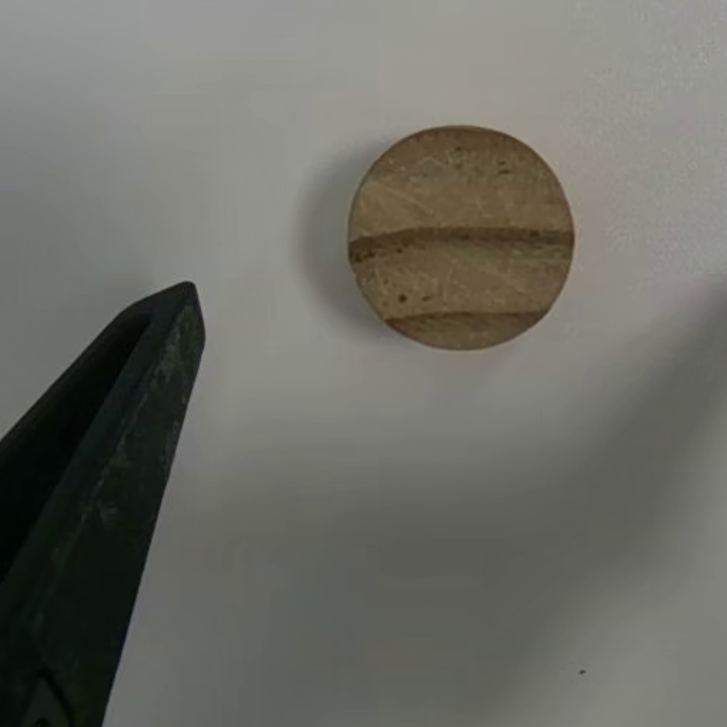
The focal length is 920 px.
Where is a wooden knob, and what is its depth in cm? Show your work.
Location: (459, 218)
Edge pixels: (349, 238), (573, 238)
Size in pixels = 573 − 349 = 224 px
True size ≈ 3.2 cm
Depth = focal length × true size / size in pixels = 920 × 3.2 / 224 = 13.1 cm
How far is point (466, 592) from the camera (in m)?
0.163
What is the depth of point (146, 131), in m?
0.149
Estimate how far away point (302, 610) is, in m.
0.164
